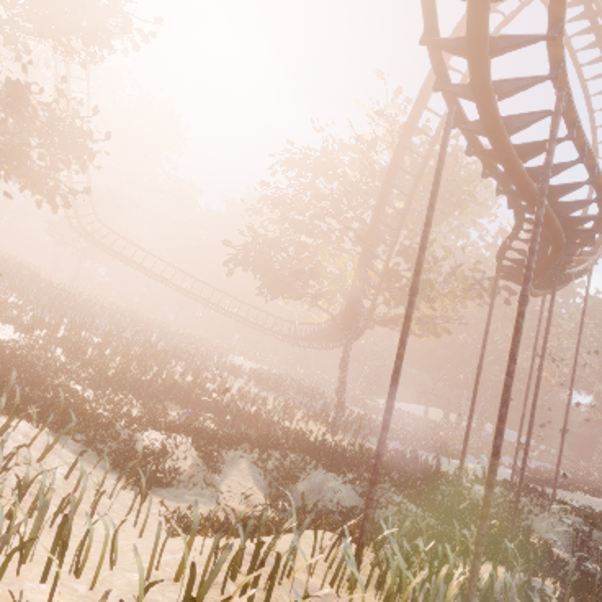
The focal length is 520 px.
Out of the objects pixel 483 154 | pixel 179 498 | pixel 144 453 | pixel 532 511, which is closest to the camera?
pixel 483 154

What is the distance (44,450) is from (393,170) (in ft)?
59.5

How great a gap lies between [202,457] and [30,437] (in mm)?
4322

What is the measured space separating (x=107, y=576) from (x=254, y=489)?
29.2 feet

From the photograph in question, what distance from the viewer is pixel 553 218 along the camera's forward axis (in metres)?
11.9

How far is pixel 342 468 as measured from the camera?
17.5 metres

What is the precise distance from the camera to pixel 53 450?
12.7m

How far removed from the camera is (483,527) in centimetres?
786

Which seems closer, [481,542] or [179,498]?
[481,542]

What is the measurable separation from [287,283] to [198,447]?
1690 centimetres

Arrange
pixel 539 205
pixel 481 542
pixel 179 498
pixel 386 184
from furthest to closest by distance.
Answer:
pixel 386 184, pixel 179 498, pixel 539 205, pixel 481 542

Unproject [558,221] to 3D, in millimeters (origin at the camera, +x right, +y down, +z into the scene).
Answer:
(6331, -1908, 12246)

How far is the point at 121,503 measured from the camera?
11.9 meters

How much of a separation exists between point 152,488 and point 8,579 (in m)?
7.28

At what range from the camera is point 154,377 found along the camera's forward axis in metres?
25.0

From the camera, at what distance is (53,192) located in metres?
24.0

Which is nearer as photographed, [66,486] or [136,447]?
[66,486]

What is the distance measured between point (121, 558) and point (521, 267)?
13893 millimetres

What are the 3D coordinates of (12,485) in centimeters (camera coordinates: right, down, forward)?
(-546, 360, 1061)

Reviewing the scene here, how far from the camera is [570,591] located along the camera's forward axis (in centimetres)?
961

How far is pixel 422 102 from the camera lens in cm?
2254

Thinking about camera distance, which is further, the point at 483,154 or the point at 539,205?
the point at 483,154

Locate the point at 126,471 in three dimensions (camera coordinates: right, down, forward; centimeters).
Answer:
(-414, 423, 1310)
